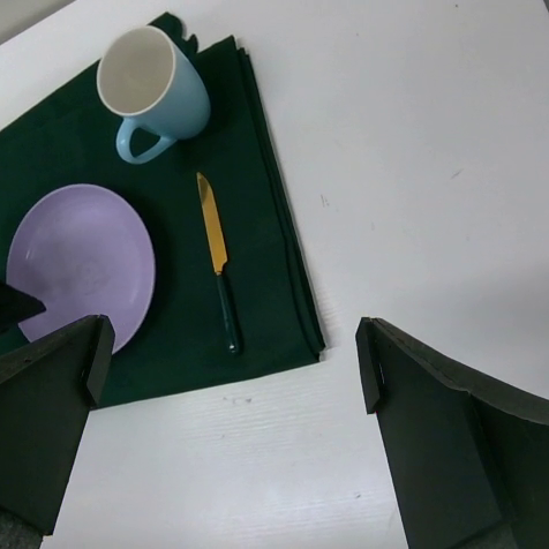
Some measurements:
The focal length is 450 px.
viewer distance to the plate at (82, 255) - 52.6 cm
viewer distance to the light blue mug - 43.9 cm
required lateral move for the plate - left
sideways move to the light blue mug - 9.5 cm to the left
